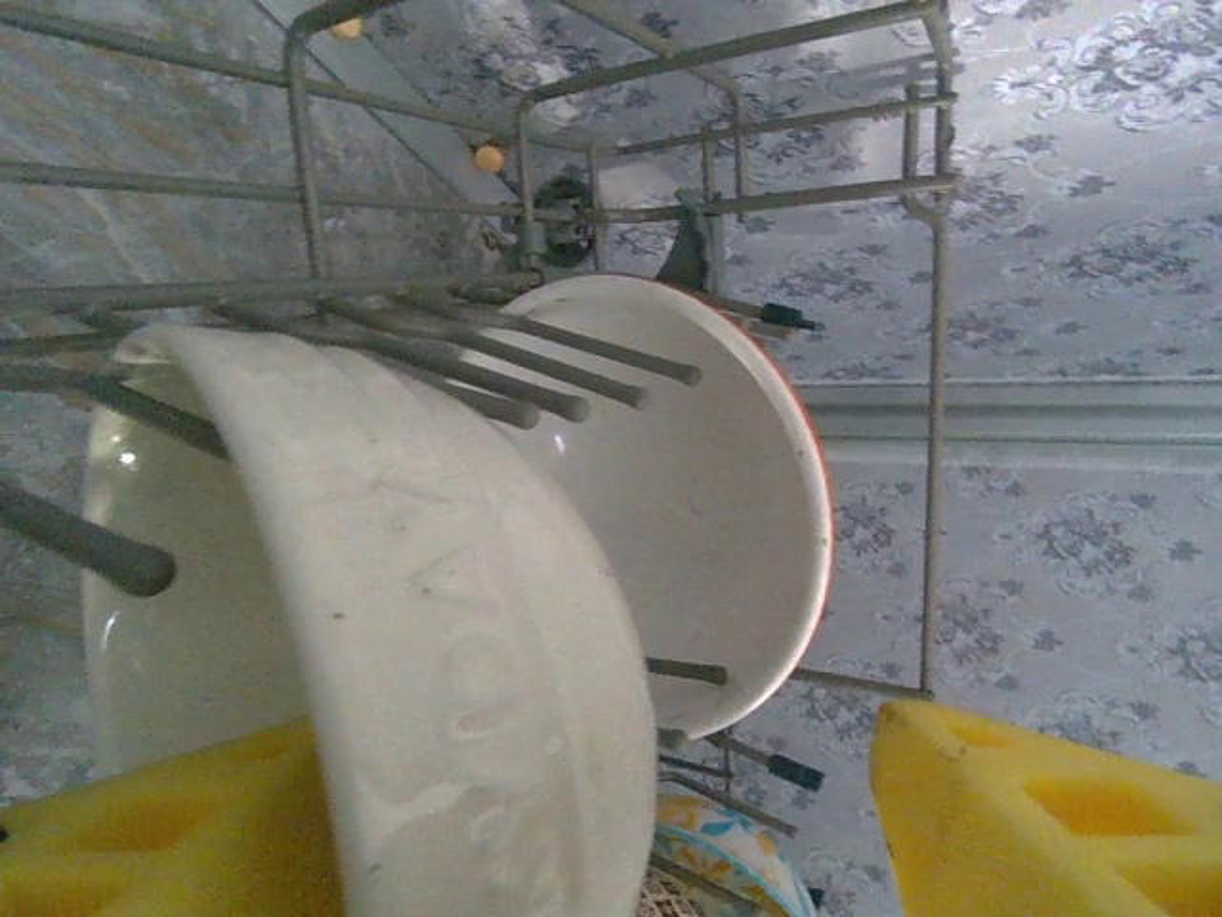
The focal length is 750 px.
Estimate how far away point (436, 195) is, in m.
0.27
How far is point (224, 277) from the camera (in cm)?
19.7
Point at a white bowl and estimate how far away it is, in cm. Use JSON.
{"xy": [697, 488], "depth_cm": 18.6}
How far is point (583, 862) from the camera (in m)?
0.07
